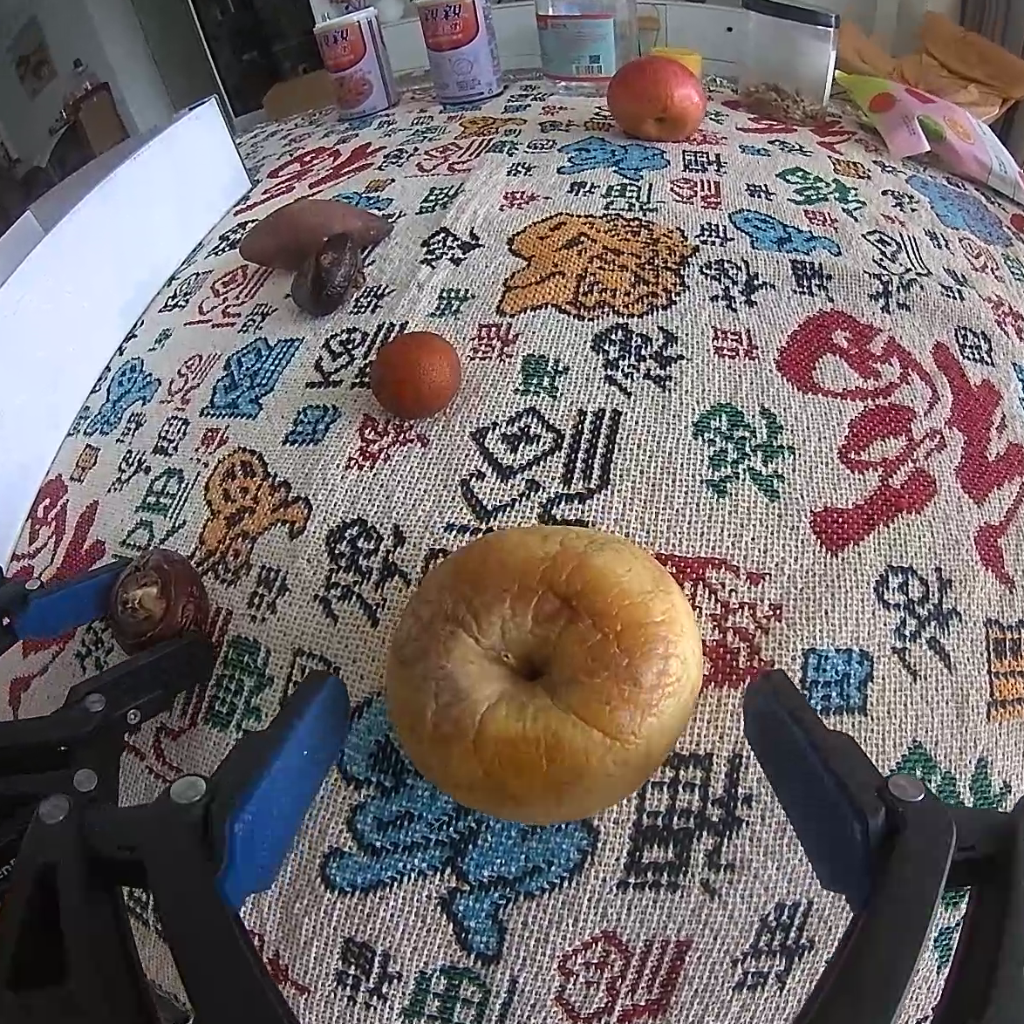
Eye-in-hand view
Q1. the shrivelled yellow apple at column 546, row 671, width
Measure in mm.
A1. 59 mm

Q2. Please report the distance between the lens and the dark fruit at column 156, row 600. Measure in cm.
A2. 14.3 cm

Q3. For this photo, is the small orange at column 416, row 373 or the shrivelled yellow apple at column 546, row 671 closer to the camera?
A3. The shrivelled yellow apple

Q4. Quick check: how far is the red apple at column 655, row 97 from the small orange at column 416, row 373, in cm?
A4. 26.5 cm

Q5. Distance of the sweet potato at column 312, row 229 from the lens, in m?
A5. 0.231 m

